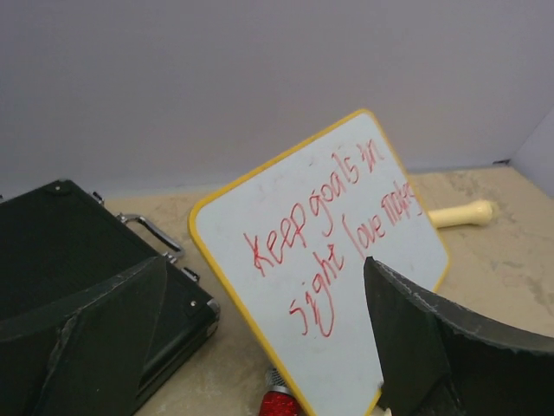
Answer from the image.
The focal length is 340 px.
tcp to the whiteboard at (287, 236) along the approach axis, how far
Approximately 0.133 meters
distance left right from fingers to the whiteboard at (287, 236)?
Right 0.015 meters
